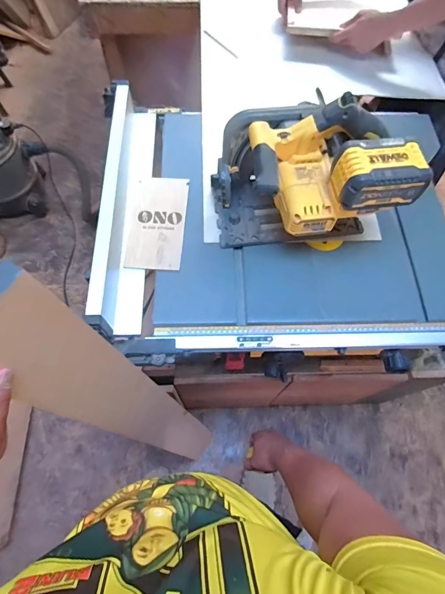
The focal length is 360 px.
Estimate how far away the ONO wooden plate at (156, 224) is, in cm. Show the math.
Edge pixels: (161, 178), (150, 270)
Physical span ~ 19.5 cm
Span in the image = sqrt((161 - 150)**2 + (270 - 178)**2) = 93 px
Distance = focal length * physical span / span in the image = 360 * 19.5 / 93 = 75.5 cm
